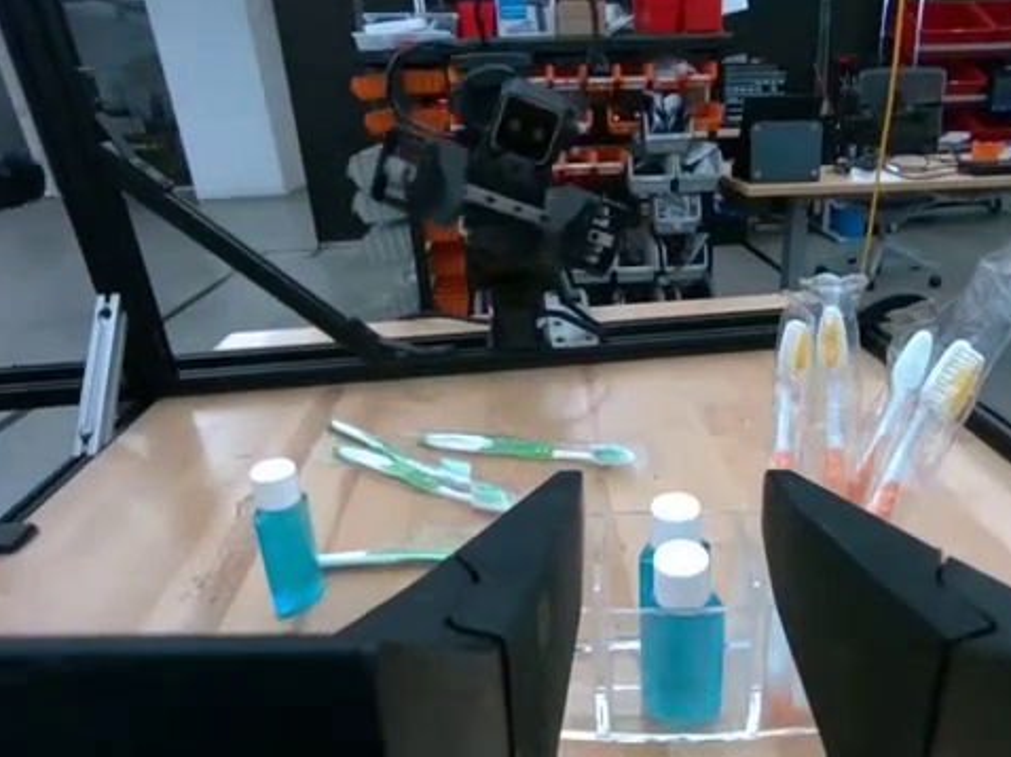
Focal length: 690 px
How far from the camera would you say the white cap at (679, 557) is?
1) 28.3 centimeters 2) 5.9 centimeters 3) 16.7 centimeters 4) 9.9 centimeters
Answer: 1
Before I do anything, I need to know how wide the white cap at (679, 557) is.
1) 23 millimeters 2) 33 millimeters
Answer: 1
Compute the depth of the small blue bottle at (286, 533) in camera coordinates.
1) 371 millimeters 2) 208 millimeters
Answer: 1
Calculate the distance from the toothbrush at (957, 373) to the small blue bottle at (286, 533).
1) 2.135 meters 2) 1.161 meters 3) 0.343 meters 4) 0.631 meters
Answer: 3
